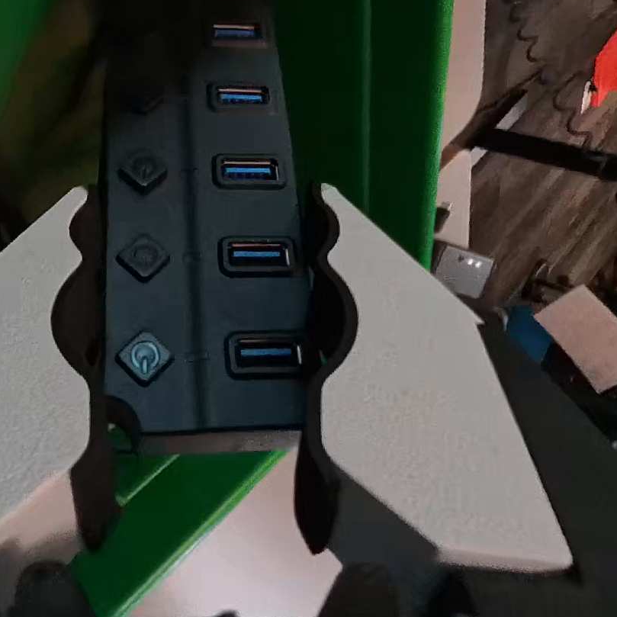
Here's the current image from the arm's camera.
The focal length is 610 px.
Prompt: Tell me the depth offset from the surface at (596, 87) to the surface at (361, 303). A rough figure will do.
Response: -291cm

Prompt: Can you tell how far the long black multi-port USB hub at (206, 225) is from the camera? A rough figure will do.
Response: 13cm

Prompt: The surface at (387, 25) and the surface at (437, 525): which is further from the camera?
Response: the surface at (387, 25)

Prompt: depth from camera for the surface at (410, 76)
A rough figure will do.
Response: 20cm

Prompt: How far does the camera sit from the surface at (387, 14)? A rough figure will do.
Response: 19cm

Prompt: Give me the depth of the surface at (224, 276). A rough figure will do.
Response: 13cm

